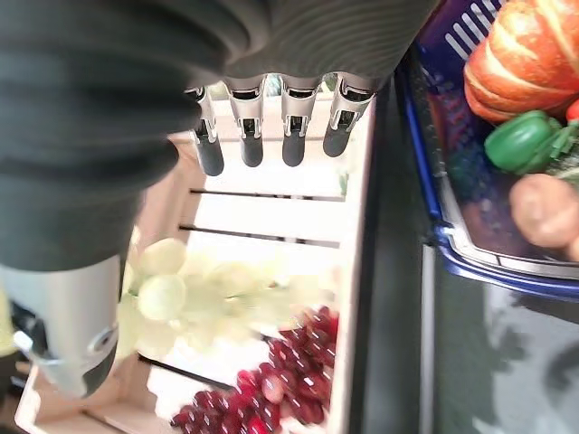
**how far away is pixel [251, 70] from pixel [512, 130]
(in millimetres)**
343 millimetres

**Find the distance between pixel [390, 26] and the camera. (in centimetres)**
7.1 centimetres

